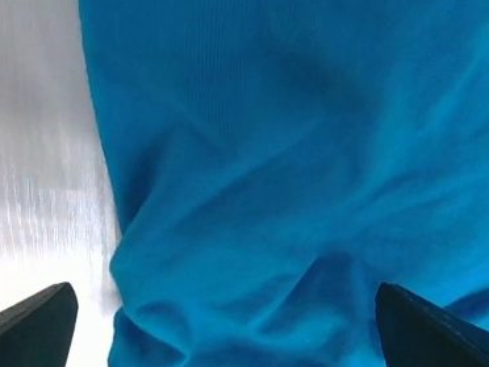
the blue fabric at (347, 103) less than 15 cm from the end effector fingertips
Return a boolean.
True

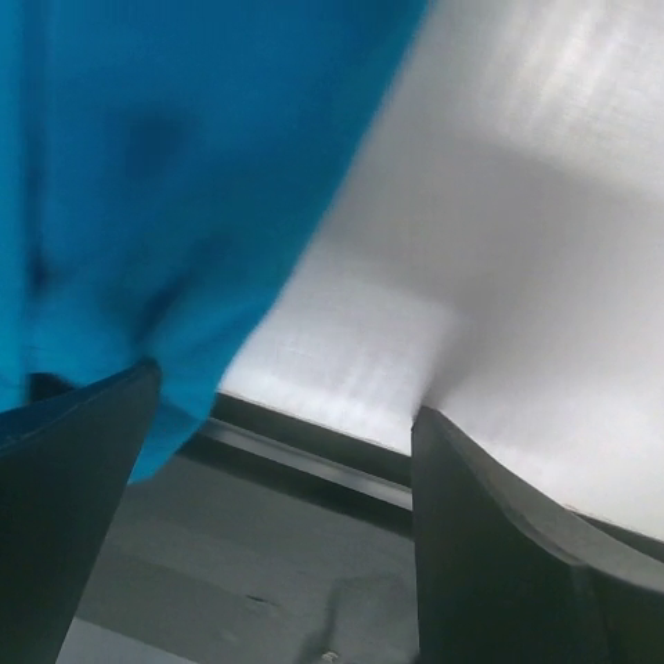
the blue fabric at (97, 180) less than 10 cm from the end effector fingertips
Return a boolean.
True

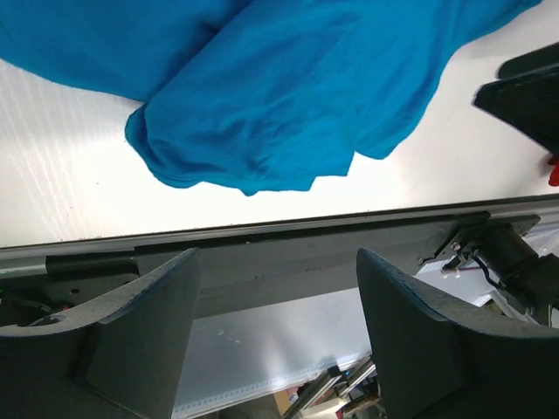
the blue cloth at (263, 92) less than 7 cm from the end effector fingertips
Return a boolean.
False

